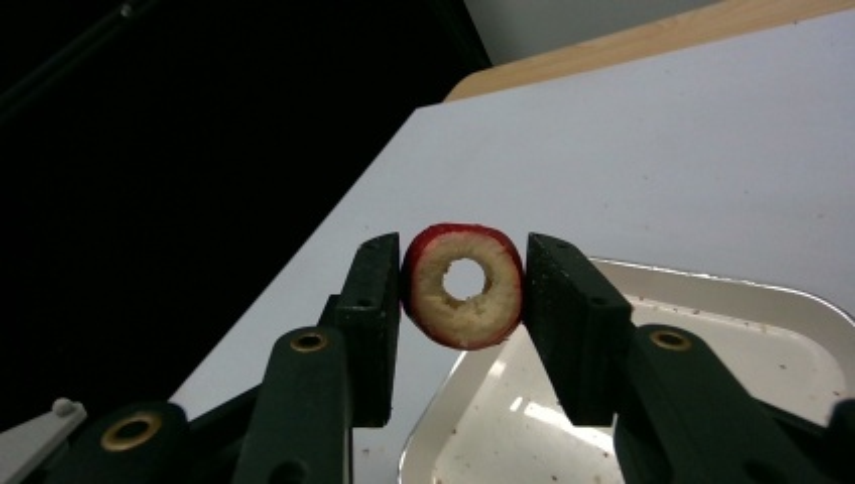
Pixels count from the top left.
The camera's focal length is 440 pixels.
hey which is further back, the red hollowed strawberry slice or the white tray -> the white tray
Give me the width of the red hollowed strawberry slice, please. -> roughly 0.9 inches
